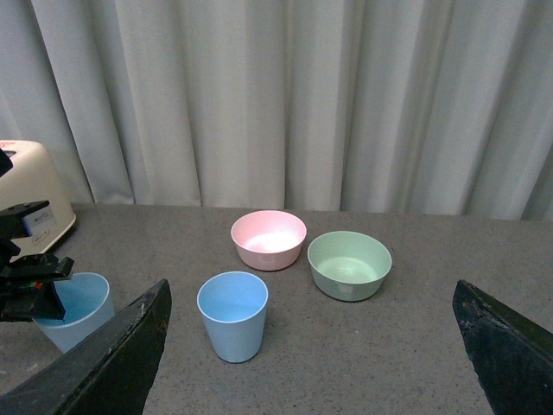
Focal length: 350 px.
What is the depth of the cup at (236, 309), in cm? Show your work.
Real span: about 9.8 cm
Opposite edges: (223, 273), (253, 354)
Span in pixels = sqrt((253 - 223)^2 + (354 - 273)^2) = 86 px
Depth = focal length * real span / span in pixels = 350 * 9.8 / 86 = 39.9 cm
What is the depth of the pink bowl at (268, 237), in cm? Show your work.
Real span: about 11.3 cm
Opposite edges: (233, 240), (303, 240)
Span in pixels = 303 - 233 = 70 px
Depth = focal length * real span / span in pixels = 350 * 11.3 / 70 = 56.5 cm
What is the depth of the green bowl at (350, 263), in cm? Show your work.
Real span: about 11.5 cm
Opposite edges: (311, 266), (390, 266)
Span in pixels = 390 - 311 = 79 px
Depth = focal length * real span / span in pixels = 350 * 11.5 / 79 = 50.9 cm
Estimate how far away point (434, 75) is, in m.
0.60
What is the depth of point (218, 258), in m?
0.56
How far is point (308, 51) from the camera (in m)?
0.56
